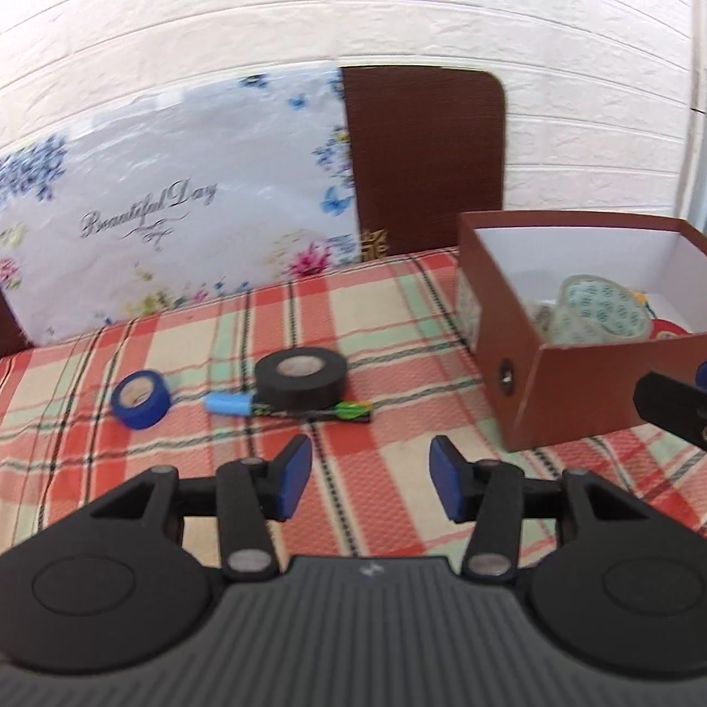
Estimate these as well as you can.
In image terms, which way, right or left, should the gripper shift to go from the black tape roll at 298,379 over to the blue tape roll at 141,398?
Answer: Left
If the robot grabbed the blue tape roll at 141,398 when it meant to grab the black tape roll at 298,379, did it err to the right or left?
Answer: Left
